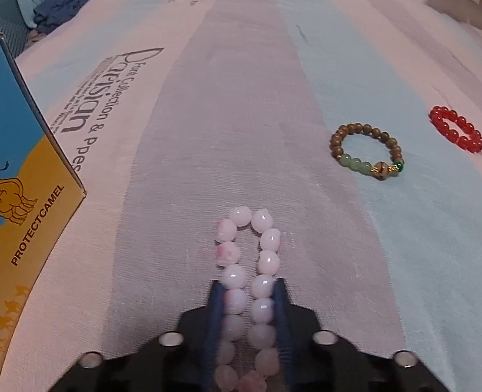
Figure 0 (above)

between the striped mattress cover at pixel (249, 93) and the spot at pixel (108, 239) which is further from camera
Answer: The striped mattress cover at pixel (249, 93).
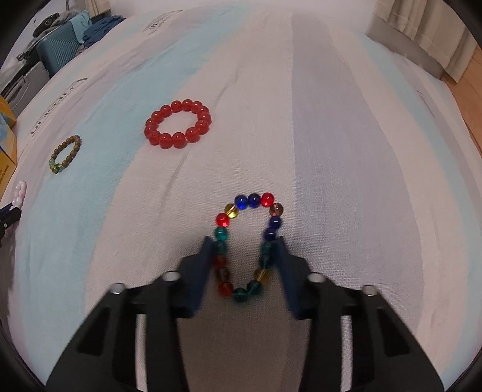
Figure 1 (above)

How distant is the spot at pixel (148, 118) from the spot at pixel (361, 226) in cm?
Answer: Straight line: 24.6cm.
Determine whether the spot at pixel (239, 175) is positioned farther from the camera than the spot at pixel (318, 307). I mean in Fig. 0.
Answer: Yes
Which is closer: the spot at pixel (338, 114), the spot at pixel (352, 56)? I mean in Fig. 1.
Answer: The spot at pixel (338, 114) is the nearer one.
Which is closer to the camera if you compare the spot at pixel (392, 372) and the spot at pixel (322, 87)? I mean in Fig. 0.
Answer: The spot at pixel (392, 372), I think.
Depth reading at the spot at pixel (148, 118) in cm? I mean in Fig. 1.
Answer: Maybe 18.1cm.
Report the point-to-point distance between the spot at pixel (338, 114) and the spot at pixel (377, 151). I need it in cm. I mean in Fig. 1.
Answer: Straight line: 7.1cm.
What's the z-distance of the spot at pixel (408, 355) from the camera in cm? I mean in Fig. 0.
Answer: I'd estimate 5.8cm.
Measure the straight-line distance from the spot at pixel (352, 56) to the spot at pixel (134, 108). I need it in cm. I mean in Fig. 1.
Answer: About 56.5cm apart.
